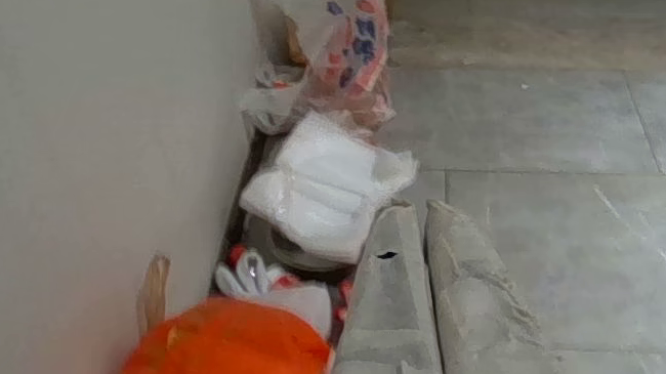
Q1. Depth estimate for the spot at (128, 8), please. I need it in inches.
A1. Approximately 29.1in

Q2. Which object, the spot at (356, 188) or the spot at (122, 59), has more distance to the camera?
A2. The spot at (356, 188)

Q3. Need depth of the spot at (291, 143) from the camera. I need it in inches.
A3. Approximately 44.5in

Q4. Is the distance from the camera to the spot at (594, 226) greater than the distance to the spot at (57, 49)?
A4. Yep

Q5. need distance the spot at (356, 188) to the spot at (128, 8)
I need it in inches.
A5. Approximately 17.5in

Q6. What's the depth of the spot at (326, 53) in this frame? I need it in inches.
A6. Approximately 50.1in

